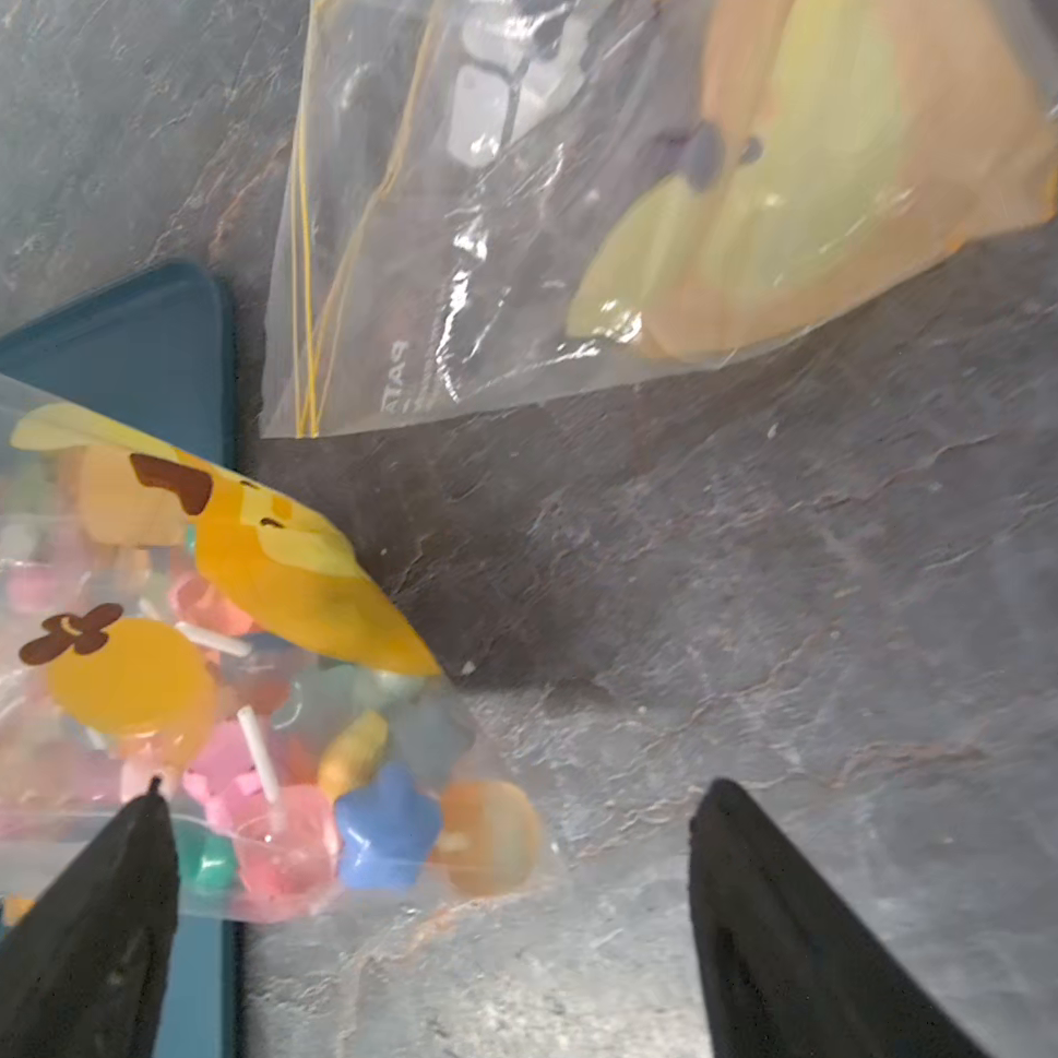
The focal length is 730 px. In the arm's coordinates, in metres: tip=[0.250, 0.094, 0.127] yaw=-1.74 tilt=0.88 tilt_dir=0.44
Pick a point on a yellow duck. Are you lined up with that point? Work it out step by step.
Yellow duck: pixel (270, 551)
Going straight down, the gripper lands at: (685, 733)
Offset right in the image ≈ -0.073 m
Offset up in the image ≈ 0.041 m
Image right, in the arm's axes = (cos(yaw), sin(yaw)) = (cos(-1.74), sin(-1.74)) = (-0.168, -0.986)
Image up, in the arm's axes = (-sin(yaw), cos(yaw)) = (0.986, -0.168)
Move = offset right × image right + offset up × image up = -0.073 × (-0.168, -0.986) + 0.041 × (0.986, -0.168) = (0.053, 0.065) m
Target = tip + move = (0.250, 0.094) + (0.053, 0.065) = (0.303, 0.159) m
Length of the move = √(0.053² + 0.065²) = 0.084 m
Lined up (within 0.02 m)? 0.084 ≥ 0.02, so no
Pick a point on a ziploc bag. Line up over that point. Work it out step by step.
Ziploc bag: pixel (685, 87)
Going straight down, the gripper lands at: (685, 733)
Offset right in the image ≈ 0.014 m
Offset up in the image ≈ 0.170 m
Image right, in the arm's axes = (cos(yaw), sin(yaw)) = (cos(-1.74), sin(-1.74)) = (-0.168, -0.986)
Image up, in the arm's axes = (-sin(yaw), cos(yaw)) = (0.986, -0.168)
Move = offset right × image right + offset up × image up = 0.014 × (-0.168, -0.986) + 0.170 × (0.986, -0.168) = (0.165, -0.042) m
Target = tip + move = (0.250, 0.094) + (0.165, -0.042) = (0.415, 0.052) m
Length of the move = √(0.165² + (-0.042)²) = 0.170 m
Lined up to begin with (within 0.02 m)? 0.170 ≥ 0.02, so no
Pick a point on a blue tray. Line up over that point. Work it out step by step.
Blue tray: pixel (131, 352)
Going straight down, the gripper lands at: (685, 733)
Offset right in the image ≈ -0.241 m
Offset up in the image ≈ 0.138 m
Image right, in the arm's axes = (cos(yaw), sin(yaw)) = (cos(-1.74), sin(-1.74)) = (-0.168, -0.986)
Image up, in the arm's axes = (-sin(yaw), cos(yaw)) = (0.986, -0.168)
Move = offset right × image right + offset up × image up = -0.241 × (-0.168, -0.986) + 0.138 × (0.986, -0.168) = (0.177, 0.214) m
Target = tip + move = (0.250, 0.094) + (0.177, 0.214) = (0.427, 0.308) m
Length of the move = √(0.177² + 0.214²) = 0.278 m
Lined up to begin with (within 0.02 m)? 0.278 ≥ 0.02, so no
